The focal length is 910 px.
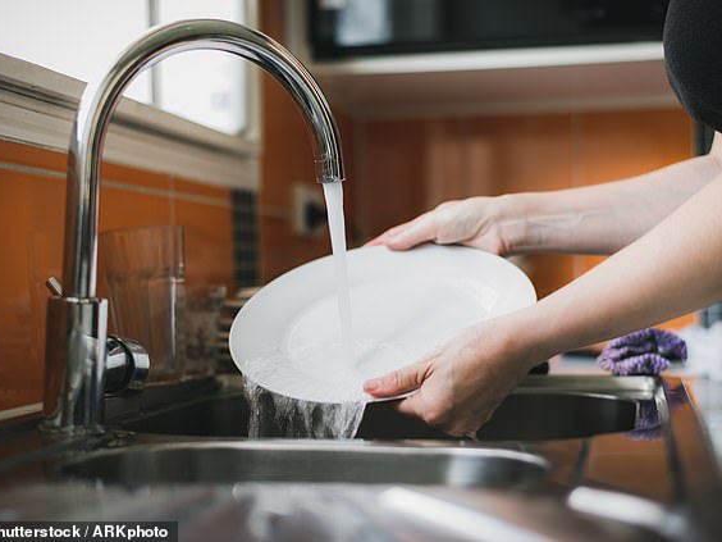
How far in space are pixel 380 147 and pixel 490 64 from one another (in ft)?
1.86

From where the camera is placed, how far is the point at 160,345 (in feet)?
3.25

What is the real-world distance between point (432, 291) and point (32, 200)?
1.43ft

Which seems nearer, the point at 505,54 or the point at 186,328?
the point at 186,328

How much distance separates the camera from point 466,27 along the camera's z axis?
1667mm

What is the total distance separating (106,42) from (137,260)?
1.43 feet

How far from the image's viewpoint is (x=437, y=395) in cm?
77

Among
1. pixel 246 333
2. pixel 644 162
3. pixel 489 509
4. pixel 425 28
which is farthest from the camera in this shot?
pixel 644 162

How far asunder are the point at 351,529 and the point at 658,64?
1.44m

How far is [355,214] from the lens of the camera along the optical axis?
87.9 inches

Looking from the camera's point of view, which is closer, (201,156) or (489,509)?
(489,509)

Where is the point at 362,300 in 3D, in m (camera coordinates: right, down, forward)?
(0.00, 0.03, 1.03)

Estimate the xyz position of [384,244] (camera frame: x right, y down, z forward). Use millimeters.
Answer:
(28, -32, 1087)

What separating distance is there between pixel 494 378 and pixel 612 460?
0.18m

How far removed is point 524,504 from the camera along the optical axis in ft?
1.64

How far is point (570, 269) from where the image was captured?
2.13m

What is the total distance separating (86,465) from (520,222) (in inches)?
24.2

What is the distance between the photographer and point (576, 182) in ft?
6.96

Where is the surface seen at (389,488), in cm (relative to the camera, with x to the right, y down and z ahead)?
(2, 13, 53)

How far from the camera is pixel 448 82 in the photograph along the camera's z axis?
185cm

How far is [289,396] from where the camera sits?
2.71 ft

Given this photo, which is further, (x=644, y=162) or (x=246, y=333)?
(x=644, y=162)

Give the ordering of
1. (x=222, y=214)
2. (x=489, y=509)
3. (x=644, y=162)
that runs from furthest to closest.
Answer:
(x=644, y=162) → (x=222, y=214) → (x=489, y=509)
